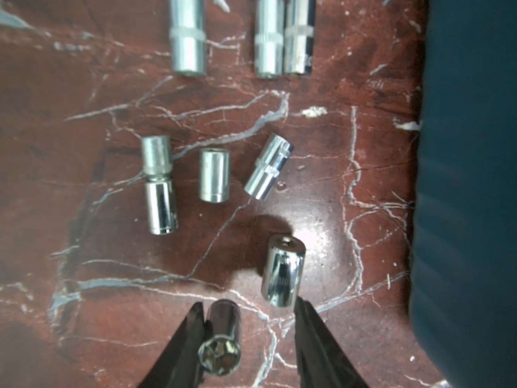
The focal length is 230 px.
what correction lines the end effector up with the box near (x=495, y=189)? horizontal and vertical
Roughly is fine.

76 millimetres to the right, 53 millimetres up

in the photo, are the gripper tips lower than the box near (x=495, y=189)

yes

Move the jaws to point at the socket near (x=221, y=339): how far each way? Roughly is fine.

11 millimetres to the left, 0 millimetres down

